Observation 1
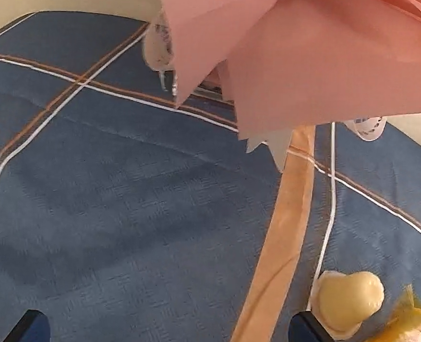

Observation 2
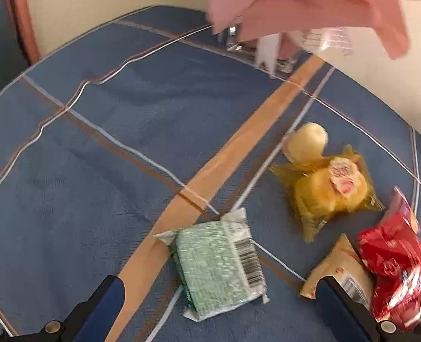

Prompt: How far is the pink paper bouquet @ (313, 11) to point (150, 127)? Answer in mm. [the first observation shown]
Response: 157

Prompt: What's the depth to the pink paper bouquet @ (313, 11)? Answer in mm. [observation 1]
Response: 138

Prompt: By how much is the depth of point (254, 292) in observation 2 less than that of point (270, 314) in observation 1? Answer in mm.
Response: 34

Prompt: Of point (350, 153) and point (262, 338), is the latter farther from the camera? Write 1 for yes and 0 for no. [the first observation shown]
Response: 0

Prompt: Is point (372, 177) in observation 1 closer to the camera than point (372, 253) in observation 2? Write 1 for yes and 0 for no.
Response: 0

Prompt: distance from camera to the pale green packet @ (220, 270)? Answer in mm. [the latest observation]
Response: 137

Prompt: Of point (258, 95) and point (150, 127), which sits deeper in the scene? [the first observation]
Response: point (150, 127)

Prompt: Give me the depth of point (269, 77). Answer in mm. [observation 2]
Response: 301

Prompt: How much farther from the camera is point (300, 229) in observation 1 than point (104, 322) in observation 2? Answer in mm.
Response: 136

